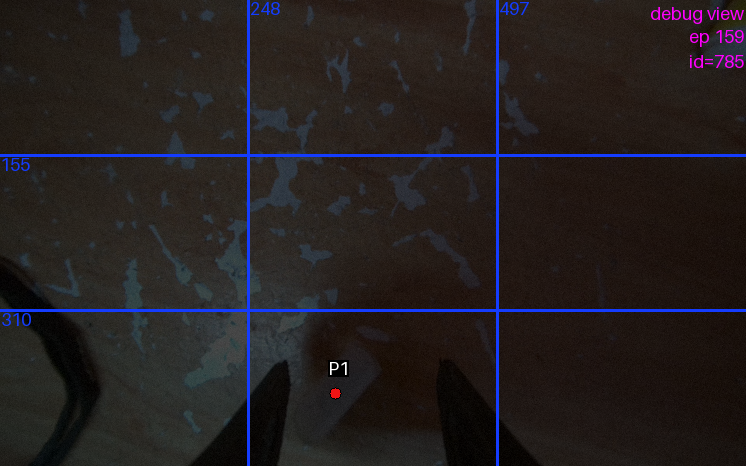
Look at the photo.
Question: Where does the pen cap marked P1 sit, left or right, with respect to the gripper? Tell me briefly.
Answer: To reach the pen cap marked P1, the hand has to go left.

